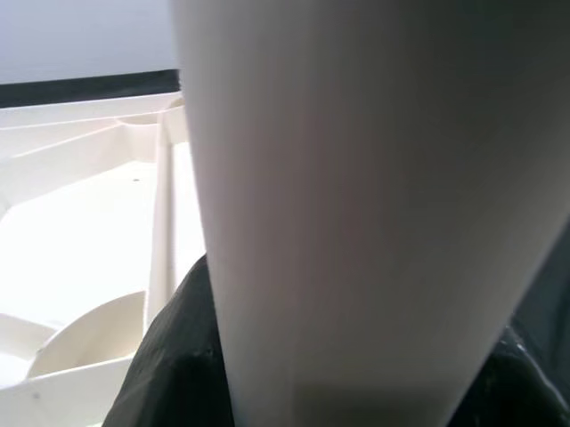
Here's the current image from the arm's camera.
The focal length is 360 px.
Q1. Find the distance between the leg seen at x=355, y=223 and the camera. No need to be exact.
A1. 5 cm

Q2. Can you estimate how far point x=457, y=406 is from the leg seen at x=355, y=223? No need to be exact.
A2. 4 cm

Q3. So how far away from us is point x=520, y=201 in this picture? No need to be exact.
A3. 5 cm

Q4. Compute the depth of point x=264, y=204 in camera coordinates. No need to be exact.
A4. 5 cm

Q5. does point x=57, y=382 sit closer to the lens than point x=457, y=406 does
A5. no

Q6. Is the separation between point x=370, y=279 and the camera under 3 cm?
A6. no

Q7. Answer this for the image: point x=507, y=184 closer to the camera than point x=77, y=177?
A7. yes

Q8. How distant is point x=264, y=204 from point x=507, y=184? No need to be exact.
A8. 3 cm

